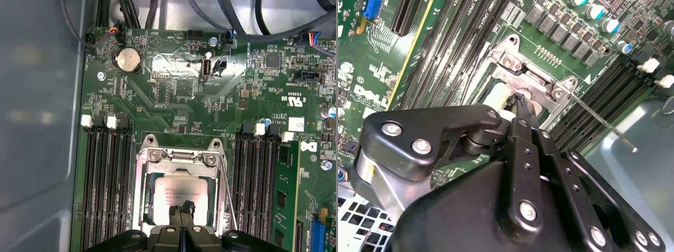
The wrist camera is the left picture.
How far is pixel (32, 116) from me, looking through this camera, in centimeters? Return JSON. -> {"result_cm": 12.5}
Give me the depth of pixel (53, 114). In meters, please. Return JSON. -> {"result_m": 0.147}
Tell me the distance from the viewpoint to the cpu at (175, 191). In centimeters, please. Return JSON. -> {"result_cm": 16.9}
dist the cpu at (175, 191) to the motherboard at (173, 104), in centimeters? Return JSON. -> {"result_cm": 7.2}
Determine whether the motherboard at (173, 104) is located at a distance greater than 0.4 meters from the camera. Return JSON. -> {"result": false}
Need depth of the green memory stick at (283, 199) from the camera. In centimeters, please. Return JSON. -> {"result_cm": 15.5}
